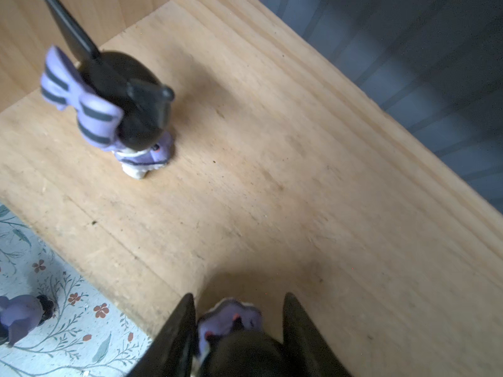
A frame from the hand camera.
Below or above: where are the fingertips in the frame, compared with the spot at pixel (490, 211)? Below.
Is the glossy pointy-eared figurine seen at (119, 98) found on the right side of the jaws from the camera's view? No.
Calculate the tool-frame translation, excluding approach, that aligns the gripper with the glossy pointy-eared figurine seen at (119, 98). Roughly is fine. 4 cm to the left, 8 cm up.
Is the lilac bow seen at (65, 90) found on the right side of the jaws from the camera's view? No.
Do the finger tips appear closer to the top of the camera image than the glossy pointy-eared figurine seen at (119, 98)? No.
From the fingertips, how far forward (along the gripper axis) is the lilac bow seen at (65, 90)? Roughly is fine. Approximately 1 cm.
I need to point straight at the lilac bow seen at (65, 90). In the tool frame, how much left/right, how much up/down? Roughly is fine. 5 cm to the left, 8 cm up.
